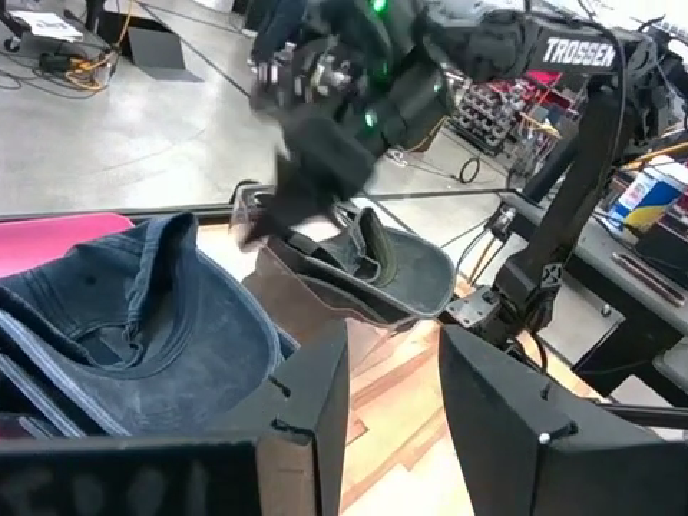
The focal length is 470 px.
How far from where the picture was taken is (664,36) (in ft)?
2.668

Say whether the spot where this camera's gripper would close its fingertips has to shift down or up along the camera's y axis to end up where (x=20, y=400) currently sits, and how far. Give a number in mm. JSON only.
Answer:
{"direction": "down", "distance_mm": 64}

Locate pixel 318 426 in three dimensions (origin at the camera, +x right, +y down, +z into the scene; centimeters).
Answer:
(-0.3, 2.3, 6.4)

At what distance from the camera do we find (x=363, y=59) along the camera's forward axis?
0.335 m

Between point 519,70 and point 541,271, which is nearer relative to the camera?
point 519,70

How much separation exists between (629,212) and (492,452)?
4.143 feet

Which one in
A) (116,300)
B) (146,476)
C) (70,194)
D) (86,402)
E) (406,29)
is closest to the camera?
(146,476)

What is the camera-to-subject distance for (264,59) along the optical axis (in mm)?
332

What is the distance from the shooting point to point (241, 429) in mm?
61

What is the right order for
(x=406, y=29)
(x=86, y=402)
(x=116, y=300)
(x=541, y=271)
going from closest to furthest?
1. (x=86, y=402)
2. (x=406, y=29)
3. (x=116, y=300)
4. (x=541, y=271)

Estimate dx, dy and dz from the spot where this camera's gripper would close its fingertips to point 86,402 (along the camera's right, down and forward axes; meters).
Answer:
(-0.165, 0.065, 0.166)

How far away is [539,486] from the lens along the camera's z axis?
6.1 centimetres

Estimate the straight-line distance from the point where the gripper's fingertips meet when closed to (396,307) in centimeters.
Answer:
36.0

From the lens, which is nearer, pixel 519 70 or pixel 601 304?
pixel 519 70

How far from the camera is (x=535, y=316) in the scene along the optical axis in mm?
667

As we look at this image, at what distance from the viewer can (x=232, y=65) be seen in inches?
170.09

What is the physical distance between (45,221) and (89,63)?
10.358 feet

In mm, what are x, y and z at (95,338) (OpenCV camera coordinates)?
(-201, 65, 378)

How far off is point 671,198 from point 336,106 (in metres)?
1.067

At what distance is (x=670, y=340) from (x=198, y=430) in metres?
0.889

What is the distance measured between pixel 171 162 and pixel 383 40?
2513 mm

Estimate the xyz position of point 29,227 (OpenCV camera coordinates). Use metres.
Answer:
(-0.306, -0.030, 0.457)

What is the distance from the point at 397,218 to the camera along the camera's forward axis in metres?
3.202

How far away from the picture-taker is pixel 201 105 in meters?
3.430

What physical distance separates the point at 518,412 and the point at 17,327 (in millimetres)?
307

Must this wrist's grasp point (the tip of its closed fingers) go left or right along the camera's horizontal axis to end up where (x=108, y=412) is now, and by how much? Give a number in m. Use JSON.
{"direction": "left", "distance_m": 0.159}

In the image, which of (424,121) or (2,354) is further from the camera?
(424,121)
